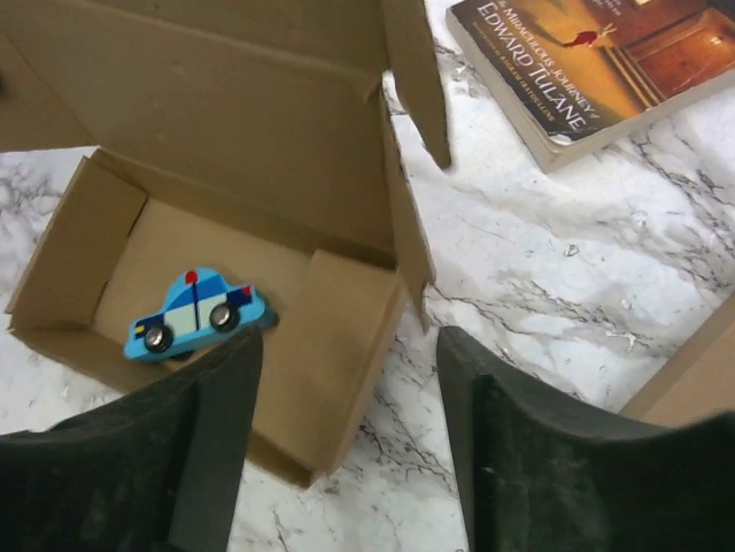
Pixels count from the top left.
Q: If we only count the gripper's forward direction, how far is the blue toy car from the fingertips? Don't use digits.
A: Two inches.
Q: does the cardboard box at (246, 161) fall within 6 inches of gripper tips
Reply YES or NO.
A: YES.
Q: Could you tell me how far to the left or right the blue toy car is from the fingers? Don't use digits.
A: Three inches left.
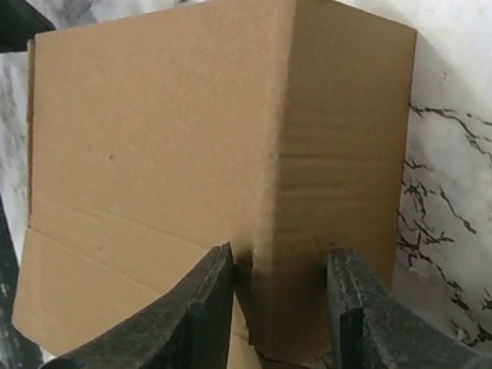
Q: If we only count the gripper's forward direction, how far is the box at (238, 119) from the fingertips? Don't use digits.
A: One inch.
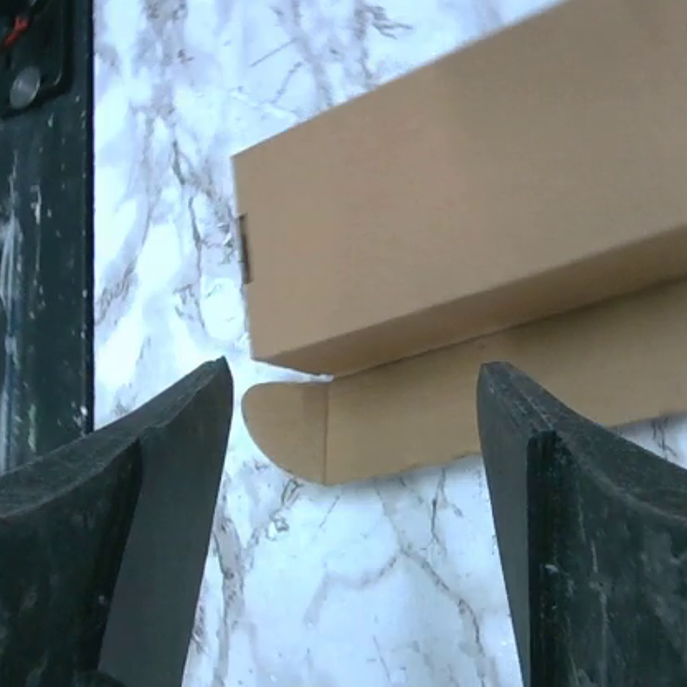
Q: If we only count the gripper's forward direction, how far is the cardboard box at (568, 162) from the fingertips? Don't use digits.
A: Three inches.
